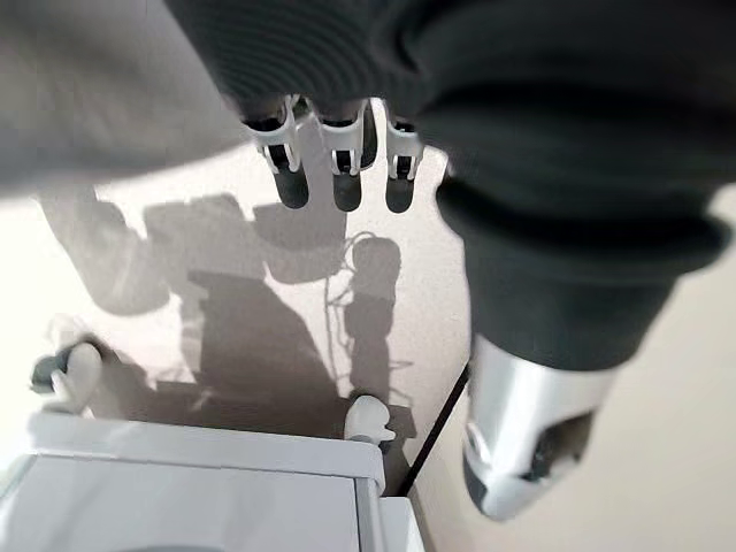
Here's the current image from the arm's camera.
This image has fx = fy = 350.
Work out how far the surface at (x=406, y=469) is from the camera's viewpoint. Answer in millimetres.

About 801 mm

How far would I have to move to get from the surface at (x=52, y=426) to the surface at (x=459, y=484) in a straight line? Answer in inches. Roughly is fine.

About 27 in

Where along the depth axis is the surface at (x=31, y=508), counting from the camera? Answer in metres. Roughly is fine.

About 0.43 m

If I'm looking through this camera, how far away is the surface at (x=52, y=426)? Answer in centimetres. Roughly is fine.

About 53 cm

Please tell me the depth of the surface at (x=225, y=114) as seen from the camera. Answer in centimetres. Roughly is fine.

About 52 cm

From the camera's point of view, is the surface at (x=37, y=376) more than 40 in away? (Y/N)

N

